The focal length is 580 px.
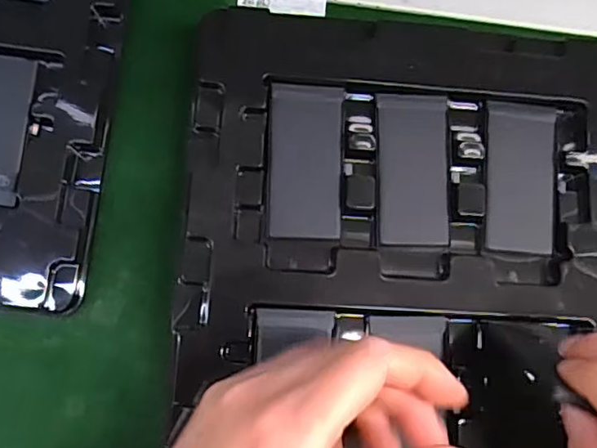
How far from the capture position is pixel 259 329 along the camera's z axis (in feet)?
0.884

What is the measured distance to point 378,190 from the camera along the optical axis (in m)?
0.287

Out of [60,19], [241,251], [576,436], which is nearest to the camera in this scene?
[576,436]

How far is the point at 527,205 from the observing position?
0.965 ft

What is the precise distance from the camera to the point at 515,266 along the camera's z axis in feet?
0.954

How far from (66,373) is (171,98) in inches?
6.06

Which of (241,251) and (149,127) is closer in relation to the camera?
(241,251)

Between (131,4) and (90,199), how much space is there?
110 mm

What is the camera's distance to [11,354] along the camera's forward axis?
291mm

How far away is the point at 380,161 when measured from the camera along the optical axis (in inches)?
11.40

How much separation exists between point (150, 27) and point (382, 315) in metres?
0.200

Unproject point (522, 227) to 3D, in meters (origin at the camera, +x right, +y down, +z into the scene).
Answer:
(0.112, 0.002, 0.292)

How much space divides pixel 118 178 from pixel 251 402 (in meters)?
0.162

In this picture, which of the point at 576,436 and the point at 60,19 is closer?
the point at 576,436

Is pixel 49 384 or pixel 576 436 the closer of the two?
pixel 576 436

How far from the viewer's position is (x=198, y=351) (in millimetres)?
262

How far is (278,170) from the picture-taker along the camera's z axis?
0.284 meters

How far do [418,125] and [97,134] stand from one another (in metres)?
0.164

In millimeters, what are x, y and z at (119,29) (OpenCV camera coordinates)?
(-97, -105, 316)

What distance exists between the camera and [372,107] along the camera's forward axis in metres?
0.295

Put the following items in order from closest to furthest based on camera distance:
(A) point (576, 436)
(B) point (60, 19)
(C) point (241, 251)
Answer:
(A) point (576, 436) < (C) point (241, 251) < (B) point (60, 19)

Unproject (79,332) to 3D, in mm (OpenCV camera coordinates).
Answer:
(-111, 55, 295)

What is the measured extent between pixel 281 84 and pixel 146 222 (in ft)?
0.332
